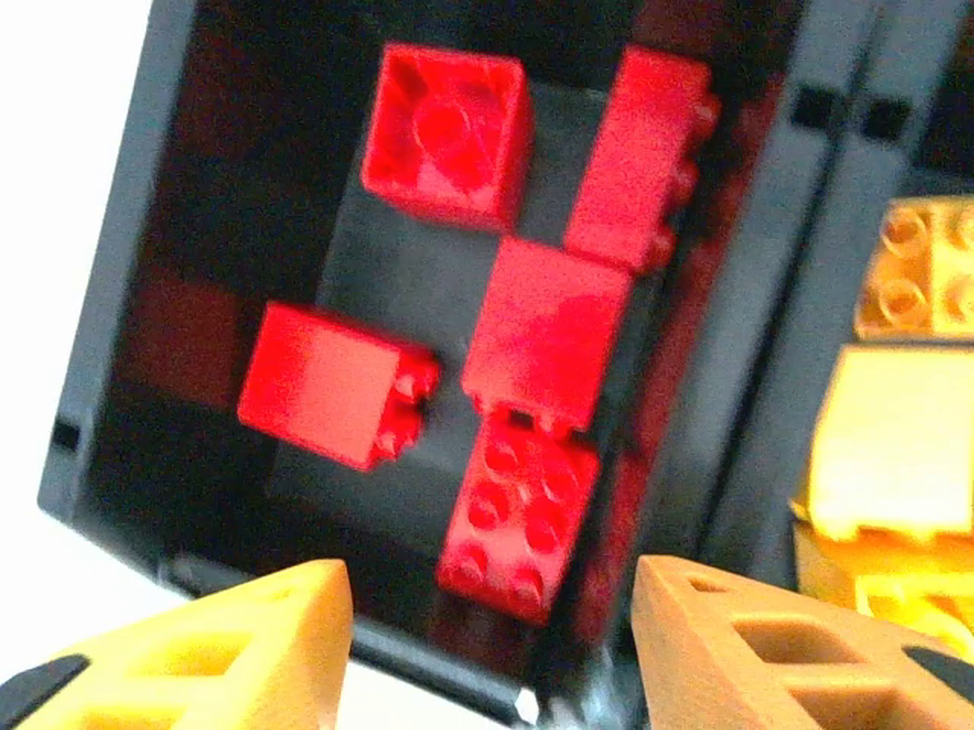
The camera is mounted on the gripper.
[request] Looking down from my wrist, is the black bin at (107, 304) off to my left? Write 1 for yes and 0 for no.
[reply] 1
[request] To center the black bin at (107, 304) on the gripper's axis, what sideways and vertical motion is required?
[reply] Left: 2.9 in, up: 1.3 in.
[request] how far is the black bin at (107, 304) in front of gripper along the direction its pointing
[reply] 1.6 in.
